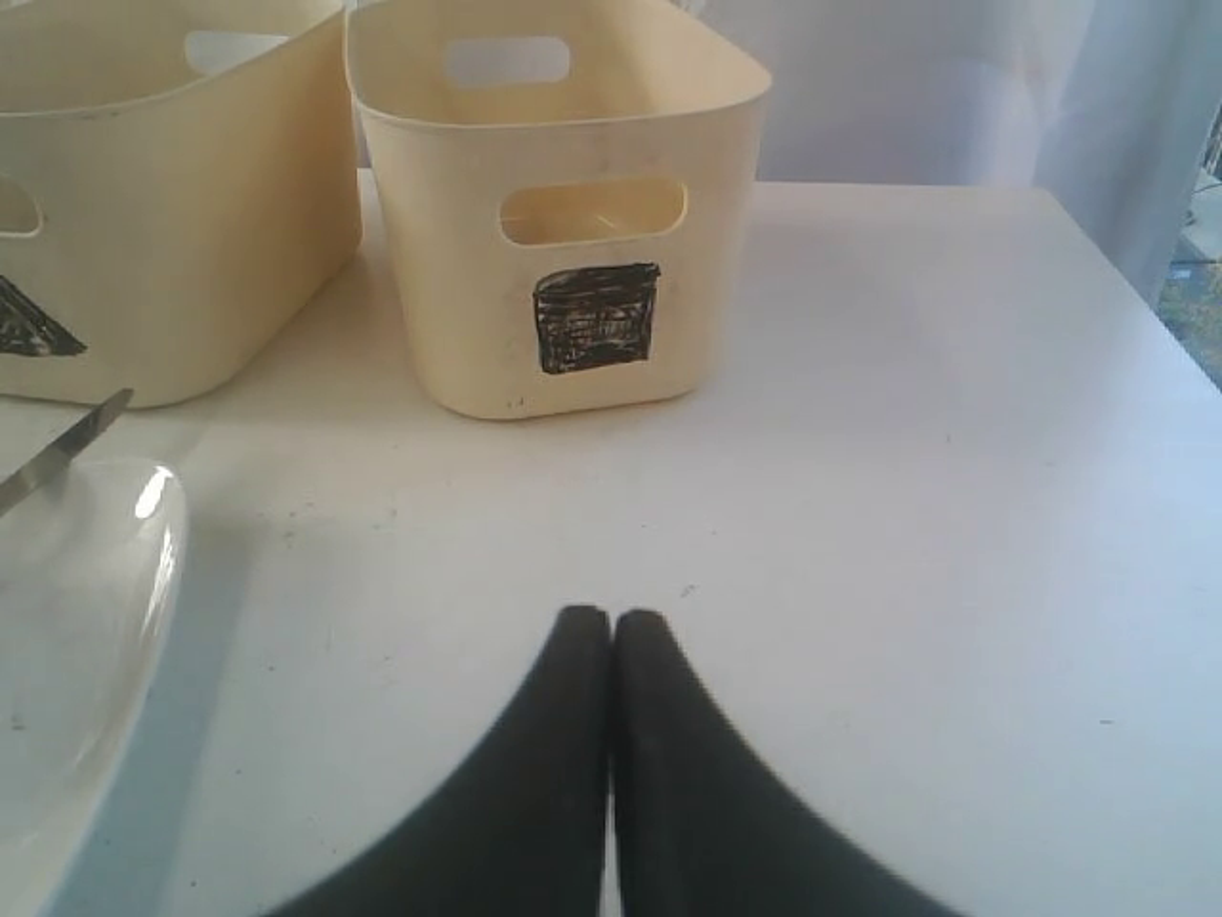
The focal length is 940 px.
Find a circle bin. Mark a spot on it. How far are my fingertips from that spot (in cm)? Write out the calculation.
Where the fingertips would meet: at (604, 667), depth: about 12.0 cm
Circle bin: at (566, 144), depth: about 36.5 cm
Forward = object depth - fingertip depth = 36.5 - 12.0 = 24.5 cm
Right of the fingertips: about -1.6 cm
Down from the fingertips: about -13.8 cm
Distance = sqrt(forward^2 + right^2 + down^2) = sqrt(24.5^2 + (-1.6)^2 + (-13.8)^2) = 28.2 cm
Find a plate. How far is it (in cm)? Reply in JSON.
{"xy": [90, 545], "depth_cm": 37.5}
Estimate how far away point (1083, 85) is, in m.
0.692
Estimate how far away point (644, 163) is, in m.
0.377
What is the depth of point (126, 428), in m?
0.456
